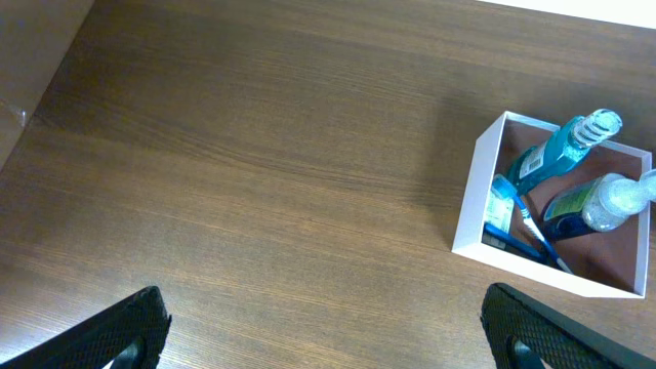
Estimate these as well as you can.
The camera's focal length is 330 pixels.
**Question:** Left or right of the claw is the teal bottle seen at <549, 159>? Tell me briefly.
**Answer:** It's right for the teal bottle seen at <549, 159>.

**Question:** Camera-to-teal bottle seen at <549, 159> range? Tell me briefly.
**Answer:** Somewhere near 0.408m.

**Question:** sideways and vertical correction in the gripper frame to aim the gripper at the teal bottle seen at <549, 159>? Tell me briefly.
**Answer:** Go 0.271m to the right and 0.078m down.

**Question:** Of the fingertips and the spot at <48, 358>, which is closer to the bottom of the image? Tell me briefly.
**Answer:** The spot at <48, 358> is nearer the bottom of the image than the fingertips.

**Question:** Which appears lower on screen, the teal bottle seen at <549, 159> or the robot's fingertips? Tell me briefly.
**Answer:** In the photo, the robot's fingertips appear lower than the teal bottle seen at <549, 159>.

